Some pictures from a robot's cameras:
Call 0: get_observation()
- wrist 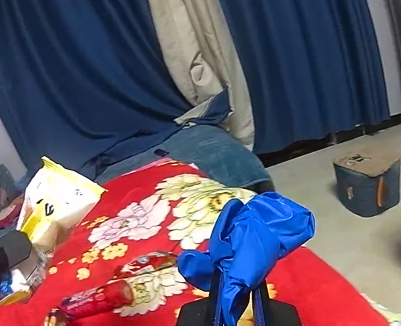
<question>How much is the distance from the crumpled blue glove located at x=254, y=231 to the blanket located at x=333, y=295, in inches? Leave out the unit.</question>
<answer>6.2</answer>
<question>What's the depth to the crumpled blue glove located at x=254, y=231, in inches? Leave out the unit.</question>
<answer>4.4</answer>
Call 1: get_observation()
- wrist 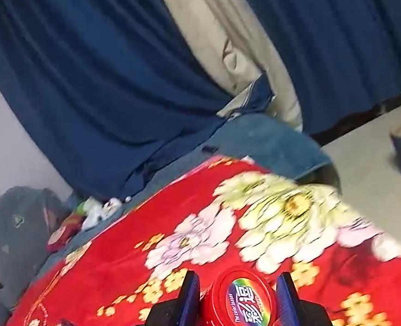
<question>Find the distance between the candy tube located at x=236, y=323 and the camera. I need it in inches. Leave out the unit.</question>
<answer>3.8</answer>
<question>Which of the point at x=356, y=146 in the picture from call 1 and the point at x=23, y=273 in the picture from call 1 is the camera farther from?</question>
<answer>point at x=356, y=146 in the picture from call 1</answer>
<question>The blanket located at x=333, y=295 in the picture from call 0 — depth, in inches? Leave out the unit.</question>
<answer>8.1</answer>
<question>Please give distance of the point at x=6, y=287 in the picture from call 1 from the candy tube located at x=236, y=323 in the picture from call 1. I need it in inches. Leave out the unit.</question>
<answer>61.8</answer>
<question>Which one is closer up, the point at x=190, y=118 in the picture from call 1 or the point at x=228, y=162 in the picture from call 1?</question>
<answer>point at x=228, y=162 in the picture from call 1</answer>
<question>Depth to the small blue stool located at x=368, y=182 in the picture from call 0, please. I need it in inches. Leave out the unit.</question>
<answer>42.2</answer>
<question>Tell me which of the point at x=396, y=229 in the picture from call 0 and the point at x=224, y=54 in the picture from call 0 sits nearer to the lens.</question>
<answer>point at x=396, y=229 in the picture from call 0</answer>
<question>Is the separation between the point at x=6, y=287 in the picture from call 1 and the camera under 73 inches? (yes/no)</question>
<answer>yes</answer>
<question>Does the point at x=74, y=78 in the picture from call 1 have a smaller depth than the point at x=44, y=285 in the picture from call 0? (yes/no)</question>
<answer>no</answer>
